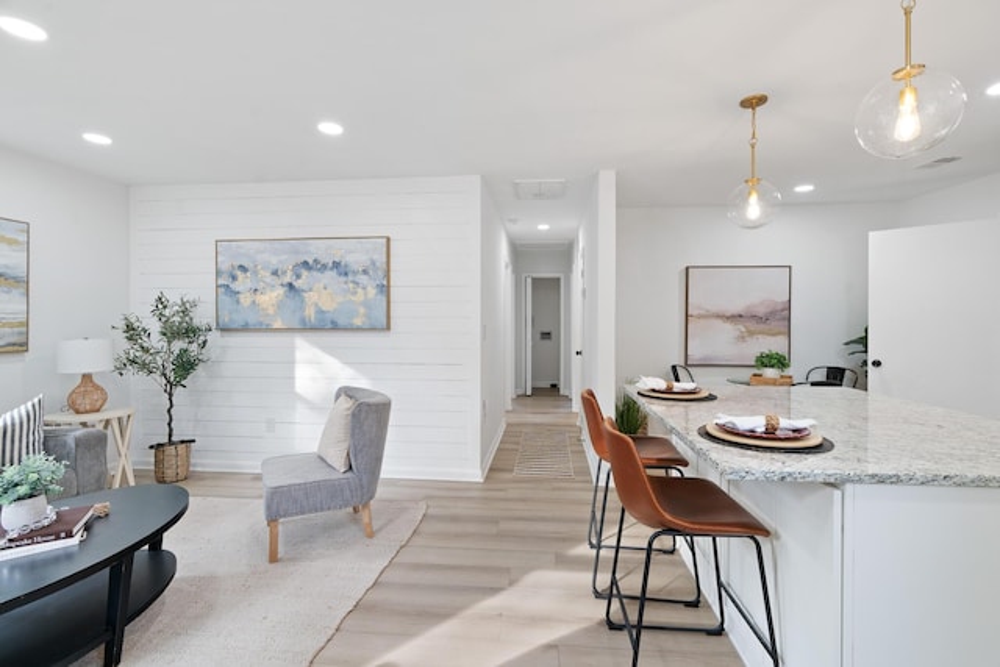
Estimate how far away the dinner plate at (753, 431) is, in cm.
138.8
